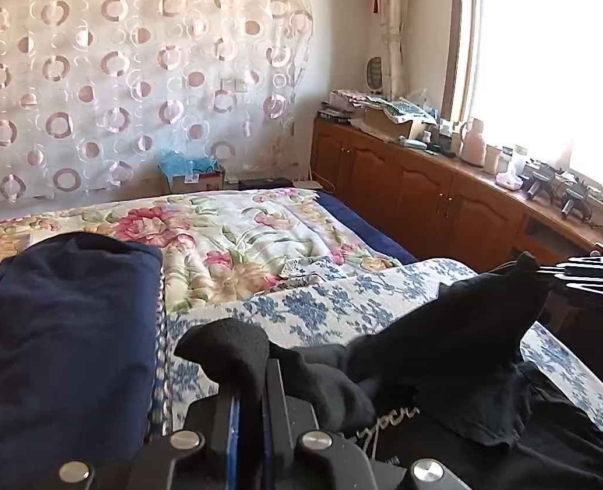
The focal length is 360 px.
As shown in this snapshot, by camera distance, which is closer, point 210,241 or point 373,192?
point 210,241

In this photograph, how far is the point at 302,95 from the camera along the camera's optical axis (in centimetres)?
217.6

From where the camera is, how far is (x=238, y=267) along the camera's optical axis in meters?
1.00

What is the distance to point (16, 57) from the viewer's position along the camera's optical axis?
3.895 ft

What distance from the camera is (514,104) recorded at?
1595 millimetres

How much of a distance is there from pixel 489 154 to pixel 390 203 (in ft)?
1.99

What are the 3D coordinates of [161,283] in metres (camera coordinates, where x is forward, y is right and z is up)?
(0.334, -0.139, -0.037)

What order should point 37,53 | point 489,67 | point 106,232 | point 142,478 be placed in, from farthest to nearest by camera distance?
point 489,67 → point 37,53 → point 106,232 → point 142,478

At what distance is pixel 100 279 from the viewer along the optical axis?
0.28 metres

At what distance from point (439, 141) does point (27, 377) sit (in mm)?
2042

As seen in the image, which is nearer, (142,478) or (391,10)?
(142,478)

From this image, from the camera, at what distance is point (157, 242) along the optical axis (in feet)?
3.45

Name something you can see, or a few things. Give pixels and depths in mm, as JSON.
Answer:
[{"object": "black shirt", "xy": [457, 351], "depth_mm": 251}]

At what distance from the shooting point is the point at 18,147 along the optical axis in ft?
4.59

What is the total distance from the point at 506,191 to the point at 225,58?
1599 millimetres

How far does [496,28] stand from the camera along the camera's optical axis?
5.066ft

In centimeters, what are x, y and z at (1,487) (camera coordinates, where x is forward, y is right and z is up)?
(10.7, -15.9, -13.0)

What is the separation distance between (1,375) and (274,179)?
85.03 inches
